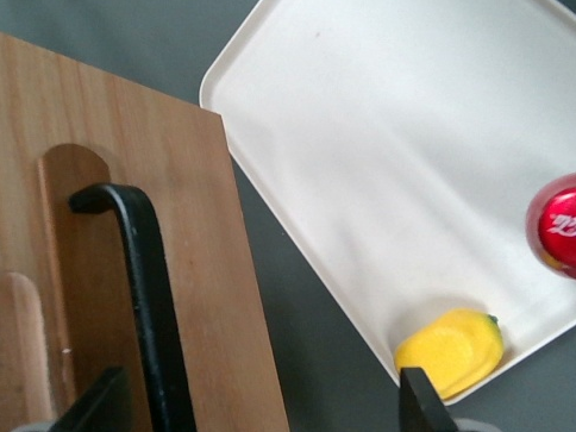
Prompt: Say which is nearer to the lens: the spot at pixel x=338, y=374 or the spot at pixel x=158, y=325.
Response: The spot at pixel x=158, y=325.

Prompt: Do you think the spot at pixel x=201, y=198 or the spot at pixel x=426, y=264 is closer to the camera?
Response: The spot at pixel x=201, y=198.

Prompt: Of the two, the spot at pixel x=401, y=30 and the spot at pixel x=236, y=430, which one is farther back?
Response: The spot at pixel x=401, y=30.

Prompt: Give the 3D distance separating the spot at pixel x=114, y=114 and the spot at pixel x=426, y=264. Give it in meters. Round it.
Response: Roughly 0.26 m.

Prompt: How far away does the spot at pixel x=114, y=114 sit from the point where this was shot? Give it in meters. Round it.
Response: Roughly 0.20 m.

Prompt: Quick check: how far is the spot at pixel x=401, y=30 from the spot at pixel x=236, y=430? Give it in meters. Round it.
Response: Roughly 0.32 m.

